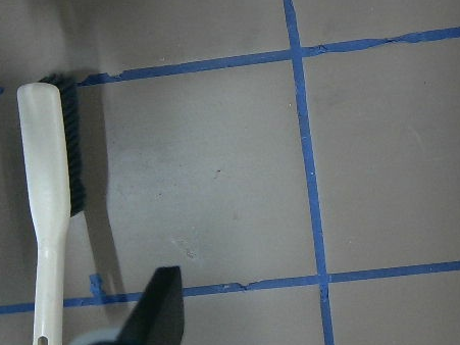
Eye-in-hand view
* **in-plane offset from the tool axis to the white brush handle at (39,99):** left by 0.237 metres, up by 0.032 metres
